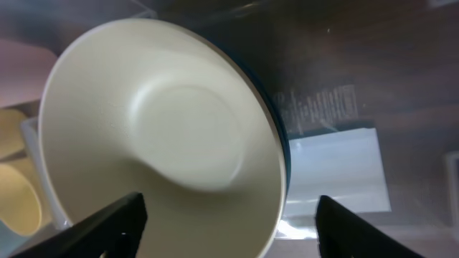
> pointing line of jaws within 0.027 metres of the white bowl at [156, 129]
nope
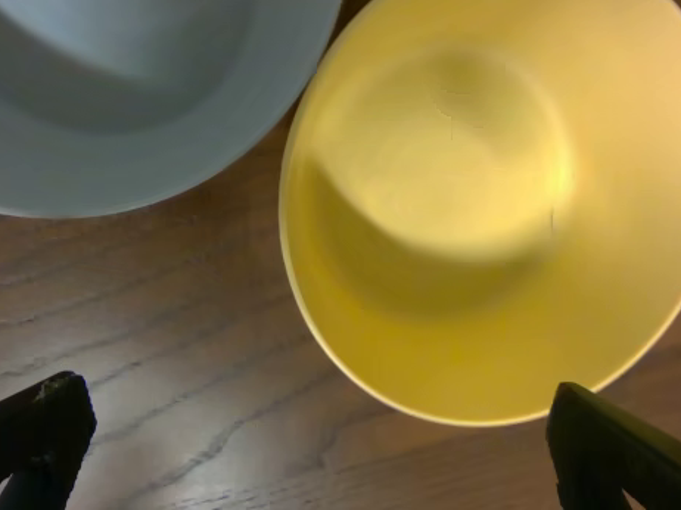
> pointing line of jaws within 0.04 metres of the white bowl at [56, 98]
nope
